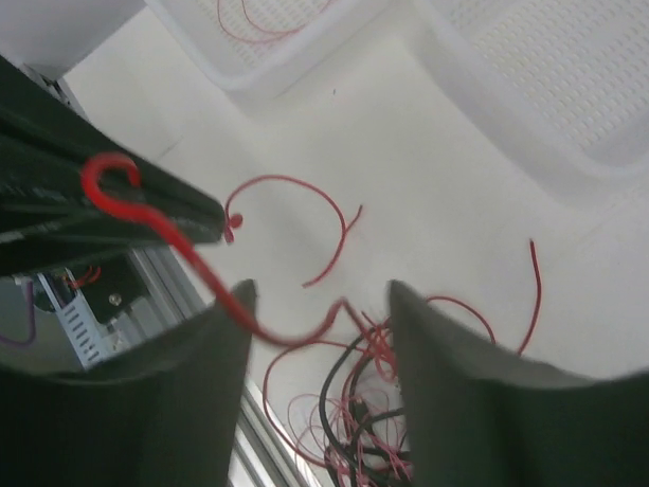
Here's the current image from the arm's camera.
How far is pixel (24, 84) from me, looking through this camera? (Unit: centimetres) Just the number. 11
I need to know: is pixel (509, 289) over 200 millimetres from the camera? Yes.
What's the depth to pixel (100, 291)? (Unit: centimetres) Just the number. 49
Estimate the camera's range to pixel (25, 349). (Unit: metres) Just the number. 0.51
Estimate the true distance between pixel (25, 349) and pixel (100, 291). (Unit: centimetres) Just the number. 13
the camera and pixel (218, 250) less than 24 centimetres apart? No.
